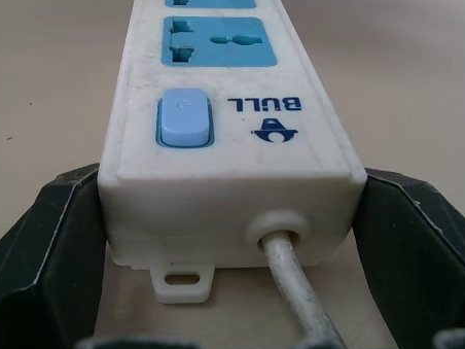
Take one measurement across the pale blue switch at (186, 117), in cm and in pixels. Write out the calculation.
Real size ~ 1.0 cm
Endpoints: (161, 117), (209, 117)
Apparent size = 209 - 161 = 48 px
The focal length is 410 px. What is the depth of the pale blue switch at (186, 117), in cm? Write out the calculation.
Distance from the camera = focal length * real size / apparent size = 410 * 1.0 / 48 = 8.5 cm
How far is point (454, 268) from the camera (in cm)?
6.1
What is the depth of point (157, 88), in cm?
9.9
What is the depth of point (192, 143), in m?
0.083
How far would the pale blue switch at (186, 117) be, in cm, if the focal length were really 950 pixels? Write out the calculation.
Distance from the camera = focal length * real size / apparent size = 950 * 1.0 / 48 = 19.8 cm
